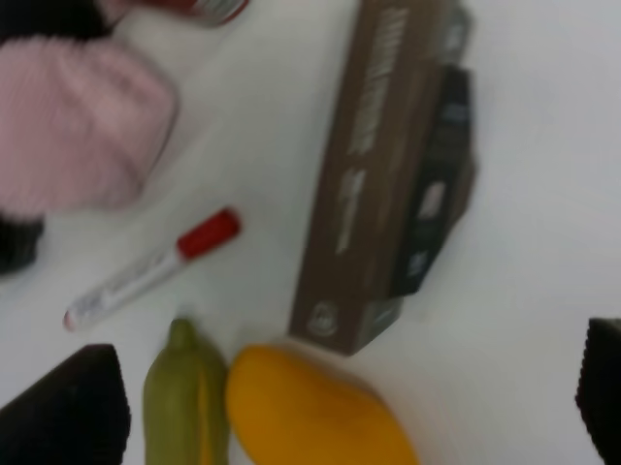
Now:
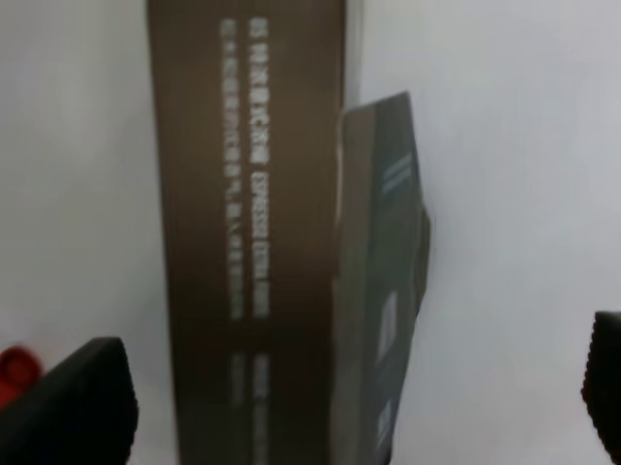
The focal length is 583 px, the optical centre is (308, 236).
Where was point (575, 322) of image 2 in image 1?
[561, 246]
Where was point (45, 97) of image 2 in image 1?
[279, 66]
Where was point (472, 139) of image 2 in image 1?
[510, 118]
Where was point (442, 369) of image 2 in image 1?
[469, 266]
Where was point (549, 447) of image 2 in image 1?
[533, 335]
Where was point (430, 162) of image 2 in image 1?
[483, 128]
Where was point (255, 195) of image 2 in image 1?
[365, 89]
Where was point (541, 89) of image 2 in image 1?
[556, 92]
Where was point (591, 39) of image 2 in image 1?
[590, 66]
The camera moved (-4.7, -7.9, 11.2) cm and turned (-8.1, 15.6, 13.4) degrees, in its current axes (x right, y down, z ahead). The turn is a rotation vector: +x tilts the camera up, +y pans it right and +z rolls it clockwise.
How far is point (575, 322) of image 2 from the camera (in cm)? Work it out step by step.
In image 1: (561, 246)
Lens distortion: small
Without the rotation = (561, 246) rotated by (8.1, -15.6, -13.4) degrees = (378, 128)
Shift in x = 378 - 575 = -197 px
Pixels from centre = 378 - 308 = 70 px
Depth = (focal length · move right - pixels from centre · move ahead) / shift = (583 · (-4.7) - 70 · 11.2) / (-197) = (-2740.1 - 784) / (-197) = -3524.1 / (-197) = 17.9 cm
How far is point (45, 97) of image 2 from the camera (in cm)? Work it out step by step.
In image 1: (279, 66)
Lens distortion: small
Without the rotation = (279, 66) rotated by (8.1, -15.6, -13.4) degrees = (53, -9)
Shift in y = -9 - 97 = -106 px
Pixels from centre = -9 - 236 = -245 px
Depth = (focal length · move down - pixels from centre · move ahead) / shift = (583 · (-7.9) - (-245) · 11.2) / (-106) = (-4605.7 - (-2744)) / (-106) = -1861.7 / (-106) = 17.6 cm
